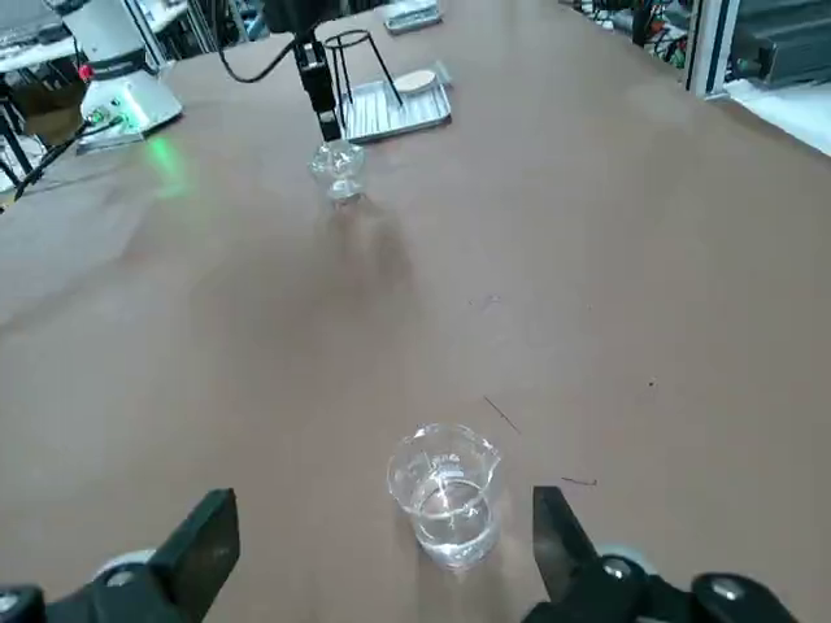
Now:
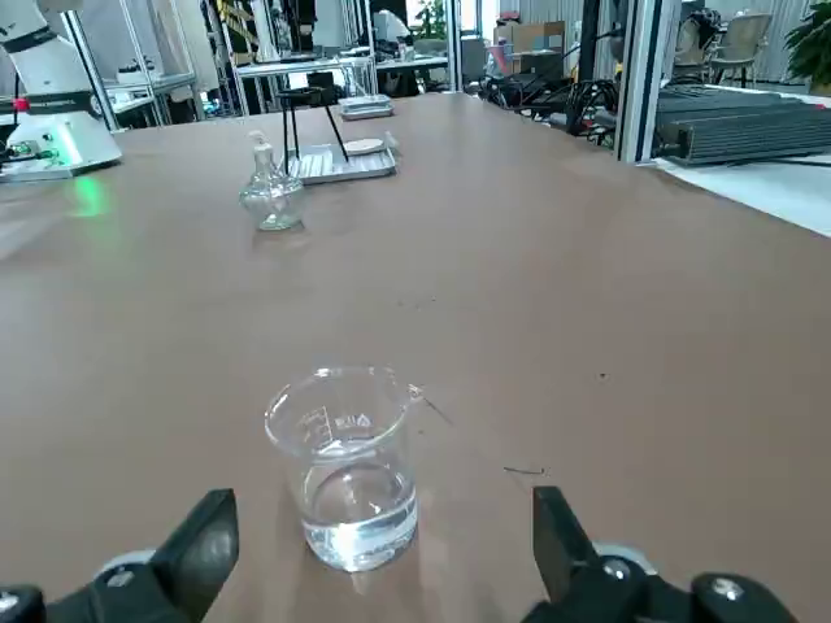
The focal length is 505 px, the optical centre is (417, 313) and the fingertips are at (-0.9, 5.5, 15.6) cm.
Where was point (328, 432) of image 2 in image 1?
[429, 467]
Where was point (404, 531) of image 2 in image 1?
[489, 535]
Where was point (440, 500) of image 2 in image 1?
[515, 506]
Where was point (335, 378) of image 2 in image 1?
[431, 434]
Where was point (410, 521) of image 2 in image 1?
[493, 527]
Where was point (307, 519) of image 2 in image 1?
[418, 526]
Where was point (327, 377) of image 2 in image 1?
[425, 435]
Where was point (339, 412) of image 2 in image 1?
[435, 452]
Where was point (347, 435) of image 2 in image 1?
[442, 467]
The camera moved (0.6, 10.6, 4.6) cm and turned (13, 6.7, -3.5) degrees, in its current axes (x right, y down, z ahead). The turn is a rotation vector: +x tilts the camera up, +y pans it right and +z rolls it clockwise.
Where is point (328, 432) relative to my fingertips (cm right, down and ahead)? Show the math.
Same point in image 1: (429, 467)
Lens distortion: small
With the camera's turn undone = (429, 467) rotated by (-13, -6.7, 3.5) degrees = (353, 604)
Disparity in y = 604 - 432 = 172 px
Pixels from centre = 604 - 313 = 291 px
Depth = (focal length * move down - pixels from centre * move ahead) / disparity = (505 * 10.6 - 291 * 4.6) / 172 = (5353 - 1338.6) / 172 = 4014.4 / 172 = 23.3 cm
Right of the camera = (x - centre x) * depth / focal length = (328 - 417) * 23.3 / 505 = -4.1 cm
Down from the camera = (y - centre y) * depth / focal length = (432 - 313) * 23.3 / 505 = 5.5 cm
Offset = (right, down, depth) - fingertips = (-4.1, 5.5, 23.3) - (-0.9, 5.5, 15.6) = (-3.2, 0.0, 7.7) cm
Between the fingers? no
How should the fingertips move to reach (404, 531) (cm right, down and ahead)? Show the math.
Same point in image 1: (489, 535)
Lens distortion: small
With the camera's turn undone = (489, 535) rotated by (-13, -6.7, 3.5) degrees = (416, 690)
Disparity in y = 690 - 531 = 159 px
Pixels from centre = 690 - 313 = 377 px
Depth = (focal length * move down - pixels from centre * move ahead) / disparity = (505 * 10.6 - 377 * 4.6) / 159 = (5353 - 1734.2) / 159 = 3618.8 / 159 = 22.8 cm
Right of the camera = (x - centre x) * depth / focal length = (404 - 417) * 22.8 / 505 = -0.6 cm
Down from the camera = (y - centre y) * depth / focal length = (531 - 313) * 22.8 / 505 = 9.8 cm
Offset = (right, down, depth) - fingertips = (-0.6, 9.8, 22.8) - (-0.9, 5.5, 15.6) = (0.3, 4.3, 7.2) cm
Between the fingers? no
